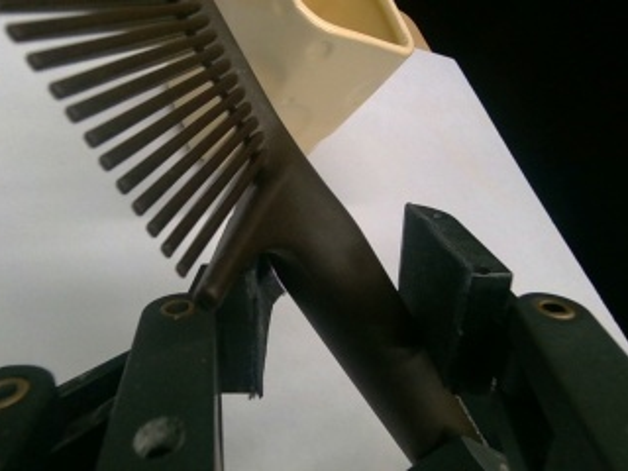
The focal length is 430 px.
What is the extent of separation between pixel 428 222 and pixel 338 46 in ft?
0.373

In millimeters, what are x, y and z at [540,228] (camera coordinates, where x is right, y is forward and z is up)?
(250, 480, 8)

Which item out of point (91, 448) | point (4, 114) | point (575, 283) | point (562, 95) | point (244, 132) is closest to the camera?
point (91, 448)

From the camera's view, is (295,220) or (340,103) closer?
(295,220)

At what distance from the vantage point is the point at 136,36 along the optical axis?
0.071 m

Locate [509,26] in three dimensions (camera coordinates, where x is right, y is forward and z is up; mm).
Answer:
(528, 1172, 567)

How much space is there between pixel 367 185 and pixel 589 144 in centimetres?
96.3

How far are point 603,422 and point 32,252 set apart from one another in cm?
19.2

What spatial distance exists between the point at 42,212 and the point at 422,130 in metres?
0.348

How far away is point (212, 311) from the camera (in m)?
0.076

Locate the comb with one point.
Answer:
(173, 138)

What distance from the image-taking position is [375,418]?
23.6cm

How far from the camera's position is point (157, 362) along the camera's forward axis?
0.061m

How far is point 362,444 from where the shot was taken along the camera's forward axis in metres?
0.224

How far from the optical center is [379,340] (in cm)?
9.0

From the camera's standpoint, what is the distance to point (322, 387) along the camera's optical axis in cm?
22.5

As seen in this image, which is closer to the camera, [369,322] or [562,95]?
[369,322]

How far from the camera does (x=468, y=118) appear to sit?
50.4cm
